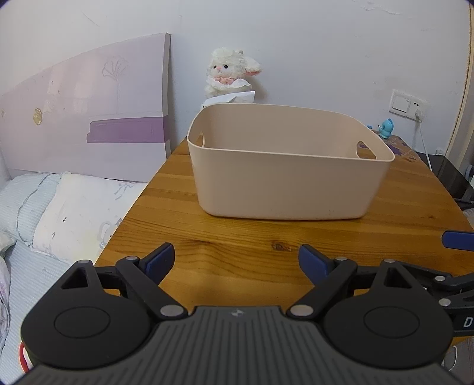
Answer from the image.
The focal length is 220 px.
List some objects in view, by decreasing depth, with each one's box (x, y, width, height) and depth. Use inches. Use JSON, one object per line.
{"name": "white pillow", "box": [32, 173, 115, 89], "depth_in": 27.3}
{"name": "white headboard", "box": [0, 33, 170, 149], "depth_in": 26.8}
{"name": "small blue figurine", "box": [379, 118, 15, 21], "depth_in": 23.9}
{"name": "white wall socket", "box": [389, 89, 40, 32], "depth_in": 23.5}
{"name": "white charging cable", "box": [415, 109, 18, 63], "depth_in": 23.1}
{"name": "white plush sheep", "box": [205, 48, 56, 50], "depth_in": 21.7}
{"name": "beige plastic basket", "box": [187, 104, 207, 116], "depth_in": 9.6}

